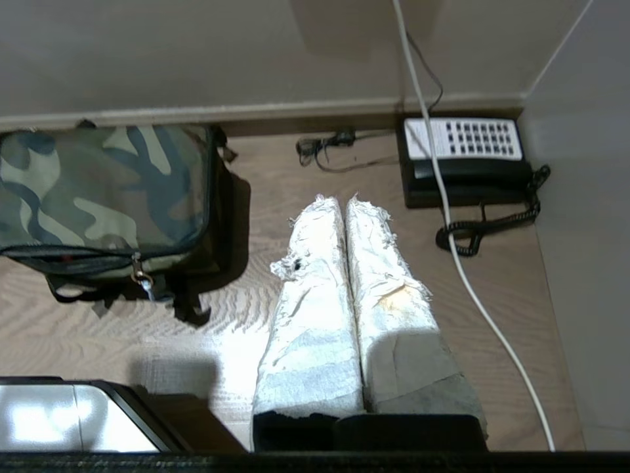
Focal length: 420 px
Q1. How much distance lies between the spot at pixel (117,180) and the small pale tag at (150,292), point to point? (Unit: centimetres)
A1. 16.2 centimetres.

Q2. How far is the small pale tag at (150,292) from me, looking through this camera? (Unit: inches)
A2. 23.3 inches.

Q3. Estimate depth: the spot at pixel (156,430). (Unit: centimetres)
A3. 41.3 centimetres.

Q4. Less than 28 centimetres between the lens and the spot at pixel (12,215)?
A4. No.

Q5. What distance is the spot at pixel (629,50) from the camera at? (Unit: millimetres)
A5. 496 millimetres.

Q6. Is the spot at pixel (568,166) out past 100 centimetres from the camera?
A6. No.

